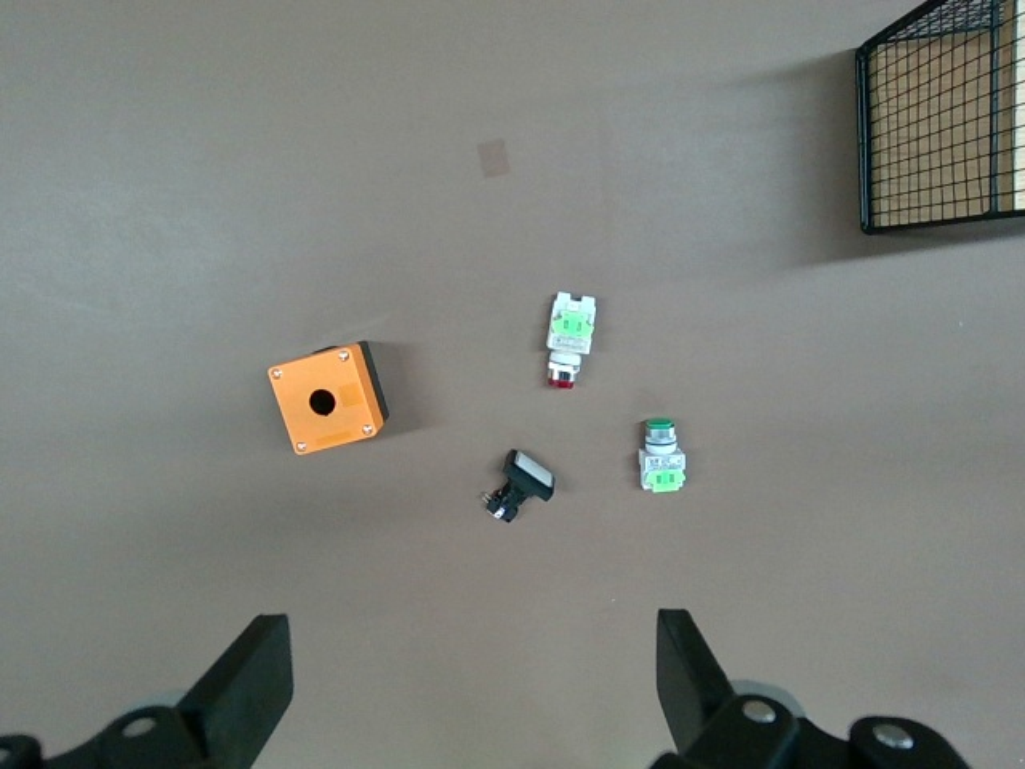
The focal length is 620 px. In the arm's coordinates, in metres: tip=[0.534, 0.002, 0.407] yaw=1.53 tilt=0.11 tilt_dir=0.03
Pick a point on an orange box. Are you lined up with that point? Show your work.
Orange box: pixel (329, 393)
Going straight down, the gripper lands at: (502, 370)
Offset right in the image ≈ -0.143 m
Offset up in the image ≈ -0.008 m
Image right, in the arm's axes = (cos(yaw), sin(yaw)) = (cos(1.53), sin(1.53)) = (0.041, 0.999)
Image up, in the arm's axes = (-sin(yaw), cos(yaw)) = (-0.999, 0.041)
Move = offset right × image right + offset up × image up = -0.143 × (0.041, 0.999) + (-0.008) × (-0.999, 0.041) = (0.002, -0.143) m
New position = tip + move = (0.534, 0.002) + (0.002, -0.143) = (0.536, -0.141) m
Length of the move = √(0.002² + (-0.143)²) = 0.143 m
Lined up (within 0.02 m)? 0.143 ≥ 0.02, so no
